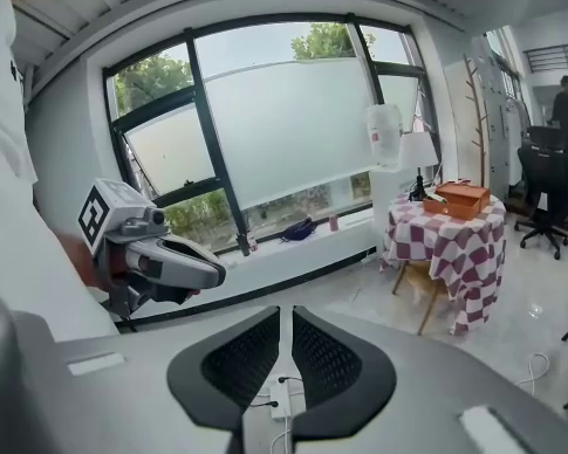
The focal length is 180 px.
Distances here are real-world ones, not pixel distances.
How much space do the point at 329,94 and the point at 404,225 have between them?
4.782 feet

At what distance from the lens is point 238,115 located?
1333mm

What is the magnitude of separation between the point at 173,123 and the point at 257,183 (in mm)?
932

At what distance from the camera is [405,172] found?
42.54 inches

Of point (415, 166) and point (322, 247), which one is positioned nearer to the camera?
point (415, 166)

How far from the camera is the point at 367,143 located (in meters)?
1.603

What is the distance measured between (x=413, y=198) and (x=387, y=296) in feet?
2.438

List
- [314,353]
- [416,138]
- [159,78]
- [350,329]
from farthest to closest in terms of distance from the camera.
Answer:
[159,78], [350,329], [416,138], [314,353]

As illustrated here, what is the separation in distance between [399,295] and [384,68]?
224.7 cm

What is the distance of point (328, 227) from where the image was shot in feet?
5.323

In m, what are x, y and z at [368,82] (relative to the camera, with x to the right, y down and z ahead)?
(0.868, -1.485, 1.389)

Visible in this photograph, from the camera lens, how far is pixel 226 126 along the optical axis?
1346 millimetres

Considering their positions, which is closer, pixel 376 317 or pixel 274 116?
pixel 376 317

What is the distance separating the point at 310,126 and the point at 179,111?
118.9 cm

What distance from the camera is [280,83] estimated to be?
4.301 ft

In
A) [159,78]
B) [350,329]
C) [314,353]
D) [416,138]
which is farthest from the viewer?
[159,78]

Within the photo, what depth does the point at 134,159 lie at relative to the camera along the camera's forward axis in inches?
51.20

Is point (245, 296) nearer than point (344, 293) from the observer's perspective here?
No

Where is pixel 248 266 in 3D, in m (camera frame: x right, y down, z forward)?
(-0.297, 0.332, 1.462)

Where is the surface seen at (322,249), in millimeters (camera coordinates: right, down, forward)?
(339, 202, 1525)

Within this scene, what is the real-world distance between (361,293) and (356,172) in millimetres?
1169

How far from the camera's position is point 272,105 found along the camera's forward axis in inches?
53.50

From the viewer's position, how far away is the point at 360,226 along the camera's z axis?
151.4cm
